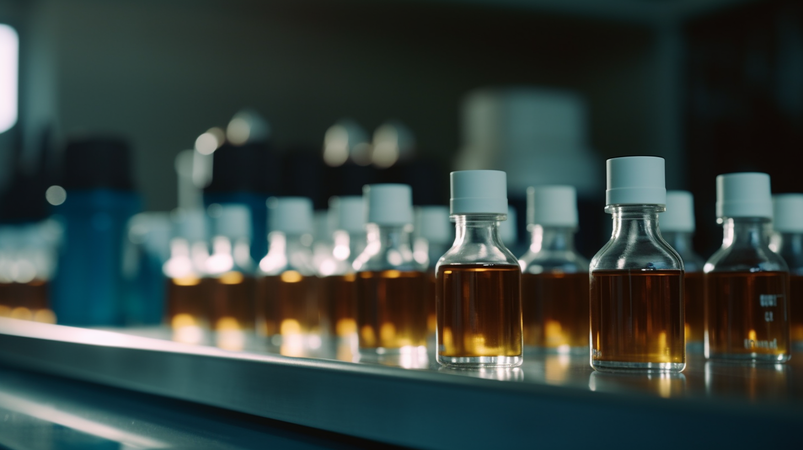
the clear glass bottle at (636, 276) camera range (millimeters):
473
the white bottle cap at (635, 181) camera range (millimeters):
477
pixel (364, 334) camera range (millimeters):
562
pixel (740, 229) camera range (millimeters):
530
